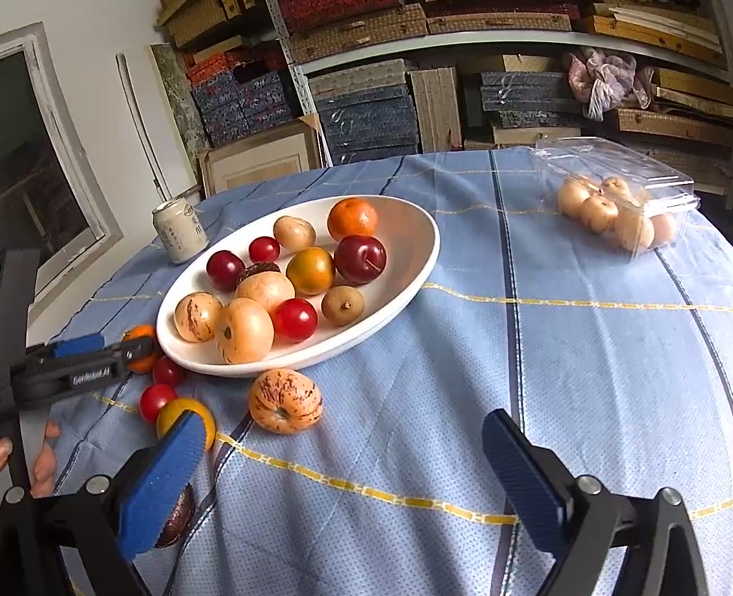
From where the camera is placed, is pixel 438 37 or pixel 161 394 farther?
pixel 438 37

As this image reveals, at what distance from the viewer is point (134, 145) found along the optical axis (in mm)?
1160

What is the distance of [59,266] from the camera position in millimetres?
951

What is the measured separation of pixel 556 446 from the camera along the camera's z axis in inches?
5.59

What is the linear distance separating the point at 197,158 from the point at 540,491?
183.9 centimetres

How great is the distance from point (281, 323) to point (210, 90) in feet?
5.622

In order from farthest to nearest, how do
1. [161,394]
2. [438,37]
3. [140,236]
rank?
1. [140,236]
2. [438,37]
3. [161,394]

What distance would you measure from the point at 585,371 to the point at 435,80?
1.285 metres

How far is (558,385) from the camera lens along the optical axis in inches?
6.73

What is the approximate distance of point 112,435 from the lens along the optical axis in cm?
20.4

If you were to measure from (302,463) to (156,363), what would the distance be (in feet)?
0.510

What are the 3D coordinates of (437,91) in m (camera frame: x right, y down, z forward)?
(0.284, -0.801, 1.120)

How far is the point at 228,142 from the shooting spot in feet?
4.820

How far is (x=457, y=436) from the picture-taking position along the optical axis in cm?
16.2

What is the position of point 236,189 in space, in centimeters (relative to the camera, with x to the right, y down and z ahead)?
(-30.7, -26.3, 74.2)

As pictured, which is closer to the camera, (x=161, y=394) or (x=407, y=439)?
(x=407, y=439)

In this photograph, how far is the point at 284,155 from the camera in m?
1.330

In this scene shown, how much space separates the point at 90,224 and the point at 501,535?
1.649 metres

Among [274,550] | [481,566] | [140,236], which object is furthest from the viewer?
[140,236]

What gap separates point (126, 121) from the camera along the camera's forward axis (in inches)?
43.05

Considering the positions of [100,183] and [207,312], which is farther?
[100,183]

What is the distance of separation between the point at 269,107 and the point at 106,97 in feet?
2.592

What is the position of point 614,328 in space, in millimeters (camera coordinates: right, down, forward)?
(174, 18, 191)
